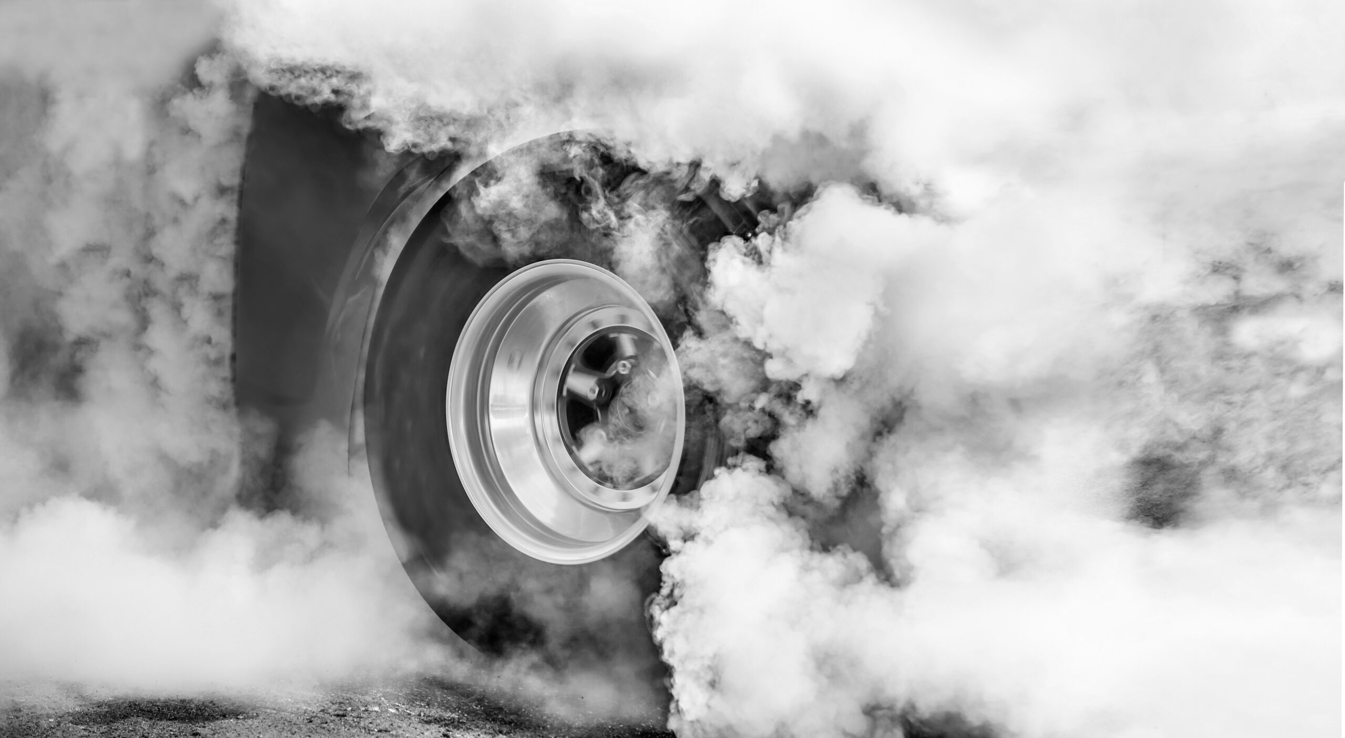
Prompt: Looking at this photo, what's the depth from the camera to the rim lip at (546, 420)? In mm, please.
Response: 1545

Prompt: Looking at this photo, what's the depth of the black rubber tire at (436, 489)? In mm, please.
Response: 1516

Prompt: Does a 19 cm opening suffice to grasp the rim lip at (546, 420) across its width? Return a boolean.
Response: False

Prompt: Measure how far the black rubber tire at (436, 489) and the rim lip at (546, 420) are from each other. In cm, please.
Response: 18.0

